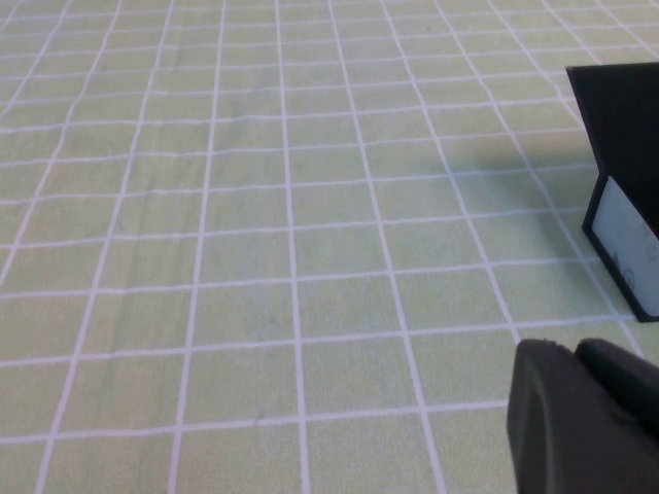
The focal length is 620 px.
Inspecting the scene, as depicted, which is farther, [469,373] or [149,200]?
[149,200]

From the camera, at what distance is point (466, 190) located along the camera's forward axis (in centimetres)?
37.1

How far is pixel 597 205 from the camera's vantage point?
321 mm

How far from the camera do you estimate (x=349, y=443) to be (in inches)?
9.73

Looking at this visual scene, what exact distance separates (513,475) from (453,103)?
0.950 ft

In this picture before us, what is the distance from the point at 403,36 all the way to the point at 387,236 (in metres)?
0.27

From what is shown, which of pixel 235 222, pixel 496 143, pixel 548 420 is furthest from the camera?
pixel 496 143

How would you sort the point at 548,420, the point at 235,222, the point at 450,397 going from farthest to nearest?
the point at 235,222 → the point at 450,397 → the point at 548,420

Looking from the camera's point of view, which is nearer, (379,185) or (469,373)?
(469,373)

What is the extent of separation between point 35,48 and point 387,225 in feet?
1.22

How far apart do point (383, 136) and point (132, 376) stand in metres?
0.23

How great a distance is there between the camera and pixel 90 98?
1.525 feet

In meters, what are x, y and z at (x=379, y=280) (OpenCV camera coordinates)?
(0.027, 0.013, 0.315)

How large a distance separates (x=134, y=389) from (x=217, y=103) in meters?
0.25

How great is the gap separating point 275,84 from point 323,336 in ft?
0.84

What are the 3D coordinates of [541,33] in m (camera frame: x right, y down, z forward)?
(0.186, -0.191, 0.540)

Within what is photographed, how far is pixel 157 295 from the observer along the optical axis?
1.020 ft

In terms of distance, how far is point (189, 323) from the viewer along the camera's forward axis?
29.6 cm

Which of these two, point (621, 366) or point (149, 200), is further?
point (149, 200)

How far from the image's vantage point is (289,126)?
0.43 metres

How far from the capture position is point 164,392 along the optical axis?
0.27m

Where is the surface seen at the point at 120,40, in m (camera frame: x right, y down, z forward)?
(-0.176, -0.185, 0.539)

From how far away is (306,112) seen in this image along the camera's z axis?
446 mm
